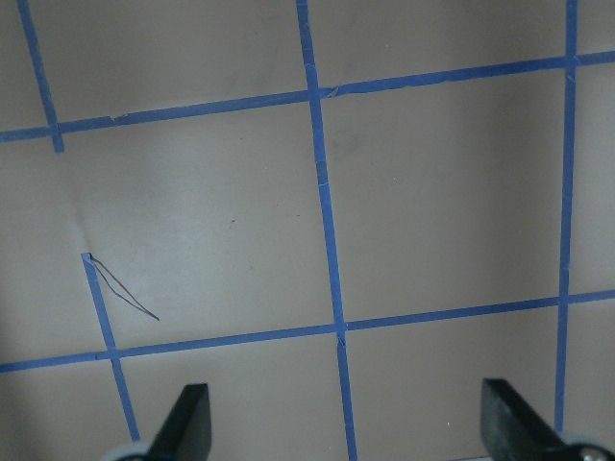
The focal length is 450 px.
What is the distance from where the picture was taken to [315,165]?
0.431 m

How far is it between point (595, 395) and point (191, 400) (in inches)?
21.11

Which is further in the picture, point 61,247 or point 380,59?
point 61,247

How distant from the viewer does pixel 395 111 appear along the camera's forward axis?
1.372 feet

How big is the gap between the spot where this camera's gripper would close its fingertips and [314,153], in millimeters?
298

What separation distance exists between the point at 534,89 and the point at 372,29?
162mm

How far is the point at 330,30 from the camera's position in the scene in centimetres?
39.9

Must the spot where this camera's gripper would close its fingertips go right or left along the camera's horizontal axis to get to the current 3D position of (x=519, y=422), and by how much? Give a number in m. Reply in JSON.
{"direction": "right", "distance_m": 0.044}

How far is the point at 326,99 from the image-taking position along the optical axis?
414 millimetres

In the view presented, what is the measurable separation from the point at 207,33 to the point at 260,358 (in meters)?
0.330

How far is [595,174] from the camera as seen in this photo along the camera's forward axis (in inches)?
17.20

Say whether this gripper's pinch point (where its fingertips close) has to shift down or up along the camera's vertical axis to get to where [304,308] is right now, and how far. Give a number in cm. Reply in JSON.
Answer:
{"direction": "down", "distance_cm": 2.5}

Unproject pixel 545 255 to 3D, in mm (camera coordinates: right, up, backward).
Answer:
(242, -26, -459)

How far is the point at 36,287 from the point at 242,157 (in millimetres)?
255

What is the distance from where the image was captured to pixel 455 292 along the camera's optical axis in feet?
1.536

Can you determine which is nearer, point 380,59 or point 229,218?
point 380,59

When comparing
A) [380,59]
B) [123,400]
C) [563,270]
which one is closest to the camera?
[380,59]

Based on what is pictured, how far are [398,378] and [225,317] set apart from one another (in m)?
0.202

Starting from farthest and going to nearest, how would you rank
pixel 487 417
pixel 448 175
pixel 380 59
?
pixel 448 175, pixel 380 59, pixel 487 417

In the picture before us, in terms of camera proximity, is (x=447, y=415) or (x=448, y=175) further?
(x=447, y=415)

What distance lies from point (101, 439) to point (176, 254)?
0.813ft

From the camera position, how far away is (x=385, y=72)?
16.10 inches

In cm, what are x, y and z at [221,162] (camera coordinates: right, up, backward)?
(-8.4, 6.5, -42.9)

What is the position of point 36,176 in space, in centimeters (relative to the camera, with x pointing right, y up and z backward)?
(-26.3, 5.2, -42.9)

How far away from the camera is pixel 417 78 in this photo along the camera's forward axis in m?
0.411

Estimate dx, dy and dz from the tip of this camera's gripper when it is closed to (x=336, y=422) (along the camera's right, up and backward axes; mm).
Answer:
(19, -161, -349)

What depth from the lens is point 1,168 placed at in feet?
1.400
